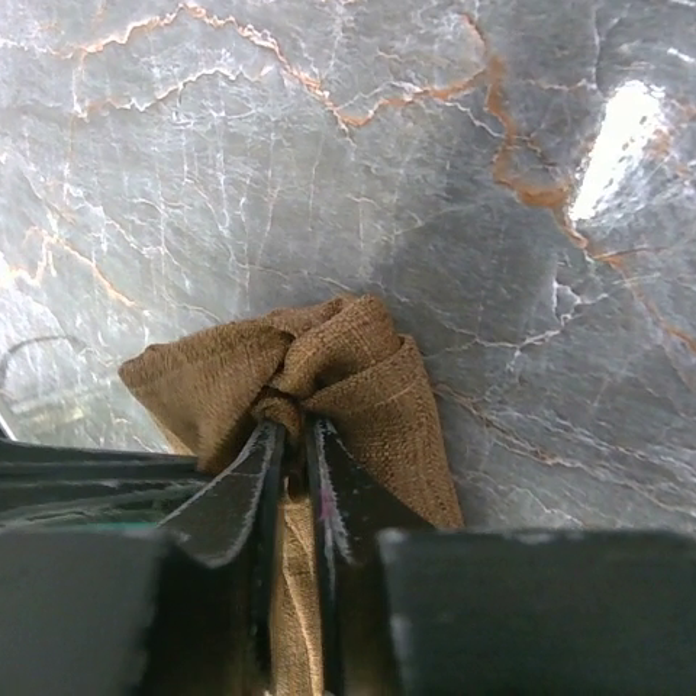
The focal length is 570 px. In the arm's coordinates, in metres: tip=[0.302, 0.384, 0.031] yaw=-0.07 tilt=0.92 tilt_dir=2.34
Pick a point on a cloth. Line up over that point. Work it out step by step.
Cloth: pixel (331, 358)
Where the gripper would land: (297, 428)
Gap right in the image ≈ 0.015 m
Gap up in the image ≈ 0.024 m
Image right, in the arm's axes = (cos(yaw), sin(yaw)) = (cos(-0.07), sin(-0.07)) = (0.998, -0.070)
Image up, in the arm's axes = (-sin(yaw), cos(yaw)) = (0.070, 0.998)
Move = gap right · image right + gap up · image up = 0.015 · (0.998, -0.070) + 0.024 · (0.070, 0.998) = (0.017, 0.023) m
Target = tip + move = (0.302, 0.384) + (0.017, 0.023) = (0.319, 0.407) m
Distance to move = √(0.017² + 0.023²) = 0.029 m
Lined up to begin with (within 0.02 m)? 0.029 ≥ 0.02, so no
